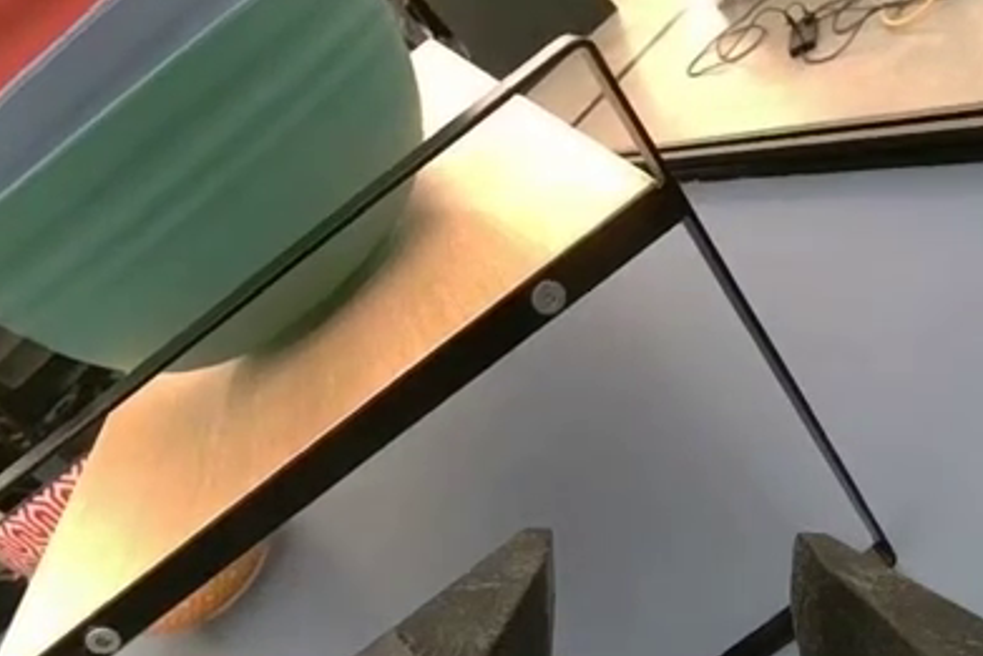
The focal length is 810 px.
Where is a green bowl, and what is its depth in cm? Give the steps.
Location: (235, 147)
Endpoints: (8, 326), (394, 23)
Apparent size = sqrt((394 - 8)**2 + (326 - 23)**2) = 491 px
Real size ~ 12.2 cm
Depth = focal length * real size / apparent size = 810 * 12.2 / 491 = 20.1 cm
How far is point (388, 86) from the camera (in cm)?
21.9
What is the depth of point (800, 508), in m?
0.304
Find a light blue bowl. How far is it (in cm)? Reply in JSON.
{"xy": [157, 11], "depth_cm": 17.3}
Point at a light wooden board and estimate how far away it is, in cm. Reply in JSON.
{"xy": [526, 184], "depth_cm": 22.9}
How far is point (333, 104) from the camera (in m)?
0.203
